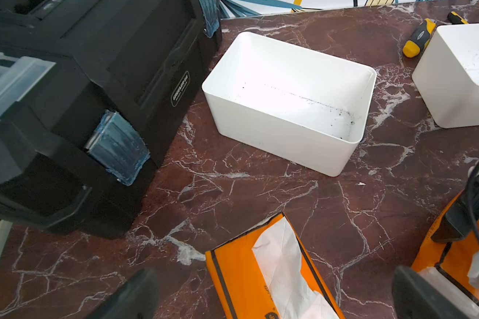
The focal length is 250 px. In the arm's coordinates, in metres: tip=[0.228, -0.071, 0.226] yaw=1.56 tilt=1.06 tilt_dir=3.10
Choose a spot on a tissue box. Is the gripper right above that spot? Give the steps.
Tissue box: pixel (285, 318)
Where the gripper would land: (265, 299)
Gap right in the picture ≈ 0.017 m
Gap up in the picture ≈ -0.013 m
Picture right, in the arm's axes = (cos(yaw), sin(yaw)) = (cos(1.56), sin(1.56)) = (0.011, 1.000)
Picture up, in the arm's axes = (-sin(yaw), cos(yaw)) = (-1.000, 0.011)
Move = gap right * picture right + gap up * picture up = 0.017 * (0.011, 1.000) + (-0.013) * (-1.000, 0.011) = (0.013, 0.017) m
Target = tip + move = (0.228, -0.071) + (0.013, 0.017) = (0.241, -0.054) m
Length of the move = sqrt(0.013^2 + 0.017^2) = 0.021 m
Lined up (within 0.02 m)? 0.021 >= 0.02, so no
